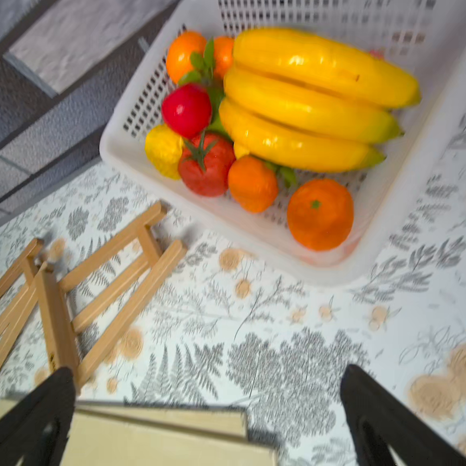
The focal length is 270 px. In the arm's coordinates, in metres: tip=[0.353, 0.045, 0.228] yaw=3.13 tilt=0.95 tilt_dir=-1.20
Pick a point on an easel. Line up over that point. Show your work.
Easel: pixel (42, 291)
Going straight down, the gripper lands at: (304, 360)
Offset right in the picture ~ -0.374 m
Offset up in the picture ~ 0.083 m
Picture right, in the arm's axes = (cos(yaw), sin(yaw)) = (cos(3.13), sin(3.13)) = (-1.000, 0.012)
Picture up, in the arm's axes = (-sin(yaw), cos(yaw)) = (-0.012, -1.000)
Move = offset right * picture right + offset up * picture up = -0.374 * (-1.000, 0.012) + 0.083 * (-0.012, -1.000) = (0.373, -0.087) m
Goal = tip + move = (0.353, 0.045) + (0.373, -0.087) = (0.726, -0.042) m
Distance to move = sqrt(0.373**2 + (-0.087)**2) = 0.383 m
Lined up to begin with (within 0.02 m)? 0.383 >= 0.02, so no
